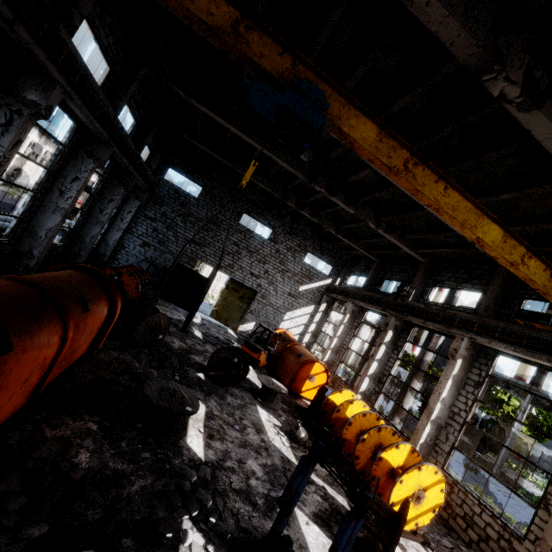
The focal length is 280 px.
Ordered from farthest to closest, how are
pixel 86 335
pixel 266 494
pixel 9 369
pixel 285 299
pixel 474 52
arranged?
1. pixel 285 299
2. pixel 86 335
3. pixel 266 494
4. pixel 474 52
5. pixel 9 369

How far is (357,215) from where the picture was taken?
48.4ft

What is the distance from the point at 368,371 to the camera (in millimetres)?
15508

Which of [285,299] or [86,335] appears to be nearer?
[86,335]

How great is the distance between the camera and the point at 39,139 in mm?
42000

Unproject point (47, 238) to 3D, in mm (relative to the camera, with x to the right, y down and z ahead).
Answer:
(-9140, -1497, 11016)

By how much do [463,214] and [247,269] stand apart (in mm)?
17145

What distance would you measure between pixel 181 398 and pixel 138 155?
42.5ft

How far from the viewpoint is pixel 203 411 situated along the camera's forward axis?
866cm

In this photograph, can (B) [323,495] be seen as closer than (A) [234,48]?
No

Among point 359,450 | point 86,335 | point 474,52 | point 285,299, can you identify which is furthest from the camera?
point 285,299

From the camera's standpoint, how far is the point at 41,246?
36.1 feet

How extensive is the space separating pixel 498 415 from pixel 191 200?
2559 inches

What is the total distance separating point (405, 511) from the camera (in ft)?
20.7

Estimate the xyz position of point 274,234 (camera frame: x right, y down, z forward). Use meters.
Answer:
(-0.11, -3.49, 23.02)

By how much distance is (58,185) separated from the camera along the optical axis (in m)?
11.0

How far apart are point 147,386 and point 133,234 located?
1614cm

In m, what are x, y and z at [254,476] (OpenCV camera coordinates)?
(-0.54, 5.13, 7.05)

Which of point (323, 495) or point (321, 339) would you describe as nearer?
point (323, 495)

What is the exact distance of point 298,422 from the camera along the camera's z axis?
9914mm

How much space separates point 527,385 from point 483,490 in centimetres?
1154

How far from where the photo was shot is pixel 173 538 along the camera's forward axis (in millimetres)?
4527

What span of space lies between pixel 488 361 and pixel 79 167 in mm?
18280
